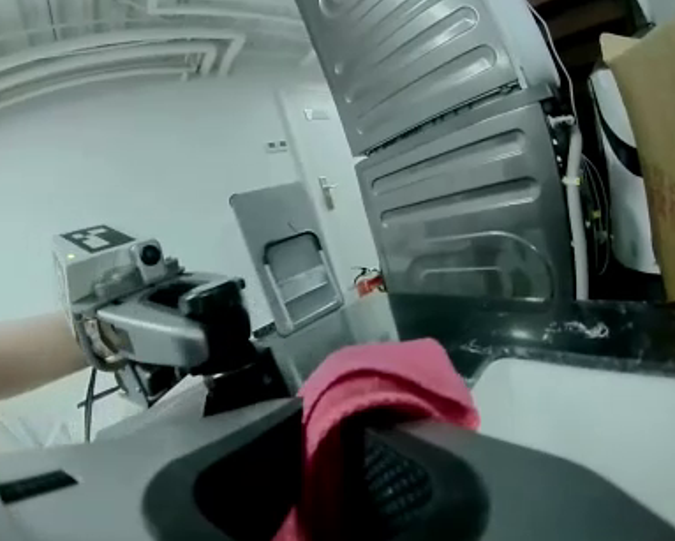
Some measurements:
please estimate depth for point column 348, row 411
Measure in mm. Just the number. 84
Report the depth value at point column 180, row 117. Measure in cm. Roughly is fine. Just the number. 169
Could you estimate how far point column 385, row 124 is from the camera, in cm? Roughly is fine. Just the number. 62
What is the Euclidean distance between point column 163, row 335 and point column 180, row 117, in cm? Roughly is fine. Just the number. 226
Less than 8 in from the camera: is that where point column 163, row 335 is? yes
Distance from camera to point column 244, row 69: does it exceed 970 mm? yes
